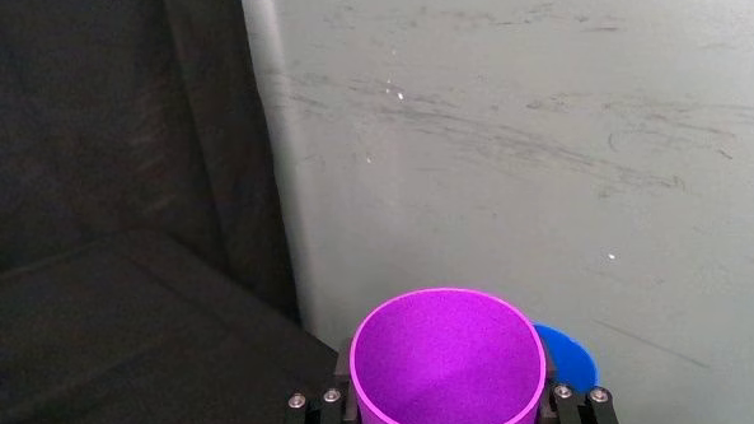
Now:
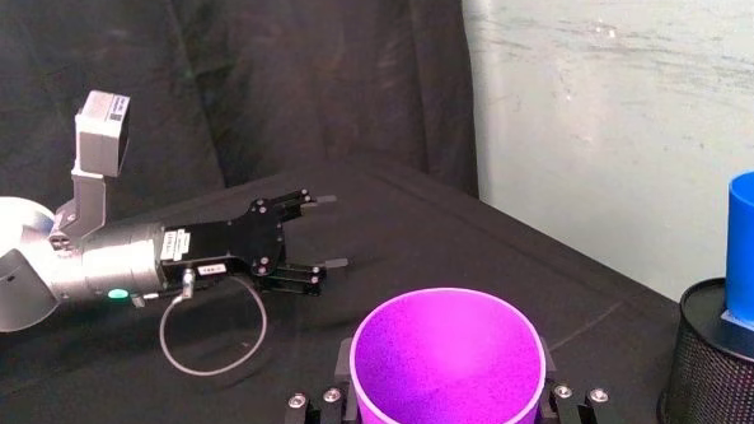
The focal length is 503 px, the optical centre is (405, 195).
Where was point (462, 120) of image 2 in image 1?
[260, 185]
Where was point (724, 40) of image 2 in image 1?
[500, 109]
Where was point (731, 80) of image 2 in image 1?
[512, 151]
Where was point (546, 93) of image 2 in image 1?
[346, 155]
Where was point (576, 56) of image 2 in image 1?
[370, 118]
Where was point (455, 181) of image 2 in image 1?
[259, 253]
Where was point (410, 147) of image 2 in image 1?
[196, 221]
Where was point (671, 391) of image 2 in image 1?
out of view
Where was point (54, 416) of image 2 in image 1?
out of view
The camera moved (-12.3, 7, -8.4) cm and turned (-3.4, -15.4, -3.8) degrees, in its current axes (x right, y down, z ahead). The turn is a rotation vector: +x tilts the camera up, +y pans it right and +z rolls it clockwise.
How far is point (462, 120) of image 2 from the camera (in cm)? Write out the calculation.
Match in image 1: (260, 185)
Lens distortion: small
Without the rotation = (260, 185) rotated by (3.4, 15.4, 3.8) degrees = (401, 151)
Shift in x = 401 − 462 = -61 px
Pixels from centre = 401 − 405 = -4 px
Depth = (focal length × move right − pixels from centre × move ahead) / shift = (503 × (-12.3) − (-4) × (-8.4)) / (-61) = (-6186.9 − 33.6) / (-61) = -6220.5 / (-61) = 102.0 cm
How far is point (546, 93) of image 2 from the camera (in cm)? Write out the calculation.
Match in image 1: (346, 155)
Lens distortion: small
Without the rotation = (346, 155) rotated by (3.4, 15.4, 3.8) degrees = (486, 125)
Shift in x = 486 − 546 = -60 px
Pixels from centre = 486 − 405 = 81 px
Depth = (focal length × move right − pixels from centre × move ahead) / shift = (503 × (-12.3) − 81 × (-8.4)) / (-60) = (-6186.9 − (-680.4)) / (-60) = -5506.5 / (-60) = 91.8 cm
